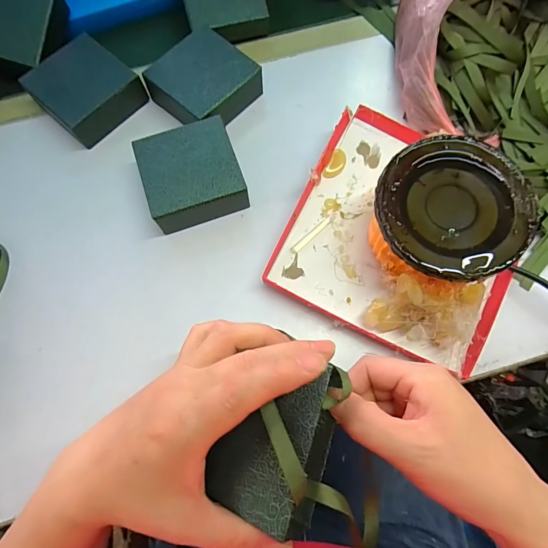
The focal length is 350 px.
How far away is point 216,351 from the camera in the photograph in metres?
0.212

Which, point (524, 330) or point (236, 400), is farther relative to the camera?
point (524, 330)

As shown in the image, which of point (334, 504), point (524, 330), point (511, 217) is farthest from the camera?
point (524, 330)

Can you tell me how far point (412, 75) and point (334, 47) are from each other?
0.116m

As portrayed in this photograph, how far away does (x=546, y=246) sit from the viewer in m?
0.331

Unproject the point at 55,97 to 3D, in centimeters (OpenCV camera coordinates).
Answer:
(-23.0, -18.6, 36.7)

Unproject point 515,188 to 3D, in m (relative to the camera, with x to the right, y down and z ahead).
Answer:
(0.184, -0.065, 0.267)

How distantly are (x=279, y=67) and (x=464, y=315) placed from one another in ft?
1.108

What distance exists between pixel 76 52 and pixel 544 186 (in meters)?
0.505

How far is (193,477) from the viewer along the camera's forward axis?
0.592 feet

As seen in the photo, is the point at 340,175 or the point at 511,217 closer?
the point at 511,217

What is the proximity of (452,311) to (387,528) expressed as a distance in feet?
0.847

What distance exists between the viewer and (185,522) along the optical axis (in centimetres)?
18.2

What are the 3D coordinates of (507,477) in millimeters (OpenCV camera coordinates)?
(118, 102, 176)

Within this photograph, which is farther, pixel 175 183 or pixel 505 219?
pixel 175 183

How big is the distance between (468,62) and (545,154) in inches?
4.81

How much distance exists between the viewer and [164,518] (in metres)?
0.181

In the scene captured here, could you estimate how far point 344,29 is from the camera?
1.408ft

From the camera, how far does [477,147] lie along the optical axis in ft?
0.901

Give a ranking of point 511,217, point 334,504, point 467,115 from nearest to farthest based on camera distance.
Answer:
point 334,504, point 511,217, point 467,115

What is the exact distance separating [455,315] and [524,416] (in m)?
0.683

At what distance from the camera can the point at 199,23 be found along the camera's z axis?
391 millimetres

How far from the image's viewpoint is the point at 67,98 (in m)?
0.366
